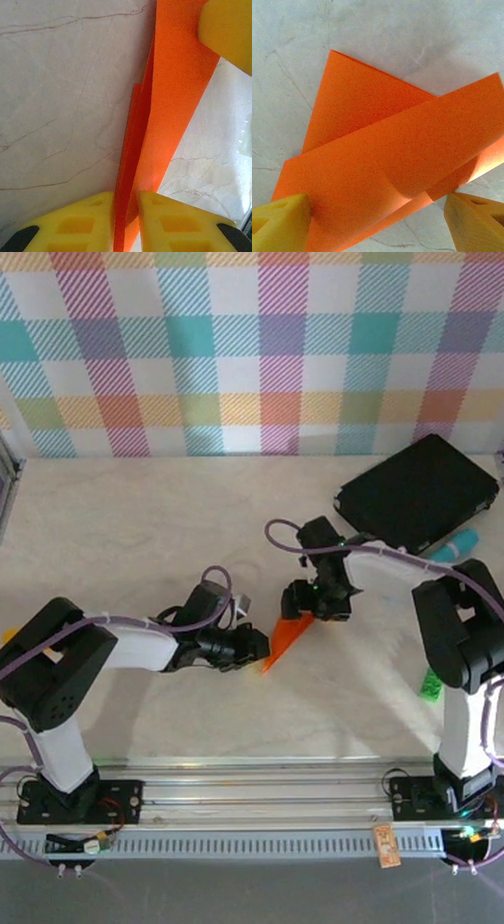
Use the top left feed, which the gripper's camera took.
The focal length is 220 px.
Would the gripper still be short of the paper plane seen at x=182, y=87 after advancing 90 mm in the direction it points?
No.

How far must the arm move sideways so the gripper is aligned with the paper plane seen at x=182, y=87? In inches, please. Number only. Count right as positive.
1.1

